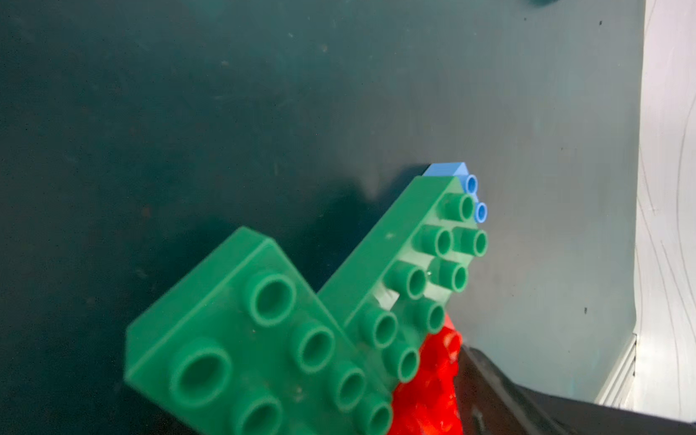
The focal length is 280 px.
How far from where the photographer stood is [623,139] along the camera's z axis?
35.2 cm

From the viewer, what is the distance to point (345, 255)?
115 mm

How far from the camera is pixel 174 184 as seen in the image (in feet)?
0.260

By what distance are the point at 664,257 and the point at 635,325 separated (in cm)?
12.7

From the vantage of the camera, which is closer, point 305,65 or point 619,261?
point 305,65

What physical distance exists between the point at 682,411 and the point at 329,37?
780 millimetres

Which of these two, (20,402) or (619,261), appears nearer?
(20,402)

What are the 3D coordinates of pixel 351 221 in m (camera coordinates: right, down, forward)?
(0.002, 0.001, 0.115)

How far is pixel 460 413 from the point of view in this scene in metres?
0.096

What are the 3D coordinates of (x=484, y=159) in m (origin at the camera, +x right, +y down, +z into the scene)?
(0.083, -0.033, 0.168)

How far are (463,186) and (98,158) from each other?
0.117 m

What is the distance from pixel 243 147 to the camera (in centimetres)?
8.8

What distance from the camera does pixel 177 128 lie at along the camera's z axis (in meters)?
0.078

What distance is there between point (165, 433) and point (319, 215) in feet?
0.228

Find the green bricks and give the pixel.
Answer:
(267,362)

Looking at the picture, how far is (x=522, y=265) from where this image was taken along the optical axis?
0.690 ft

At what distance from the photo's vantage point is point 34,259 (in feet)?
0.214
